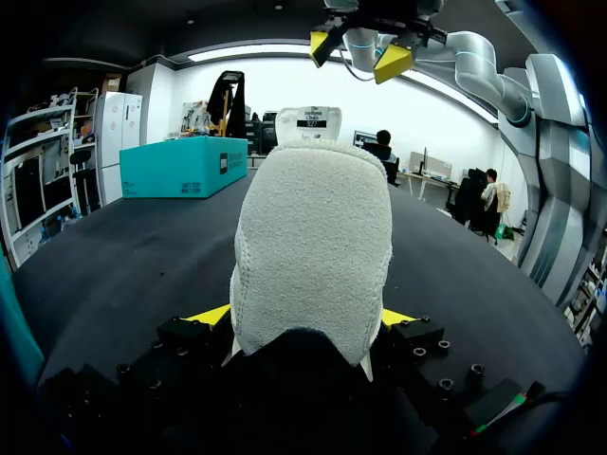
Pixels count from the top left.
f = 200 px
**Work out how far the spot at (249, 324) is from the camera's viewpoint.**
6.5 cm

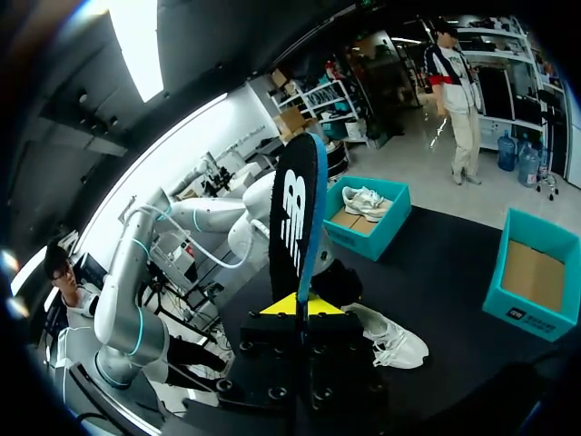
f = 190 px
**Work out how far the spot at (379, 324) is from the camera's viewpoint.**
40.2 cm

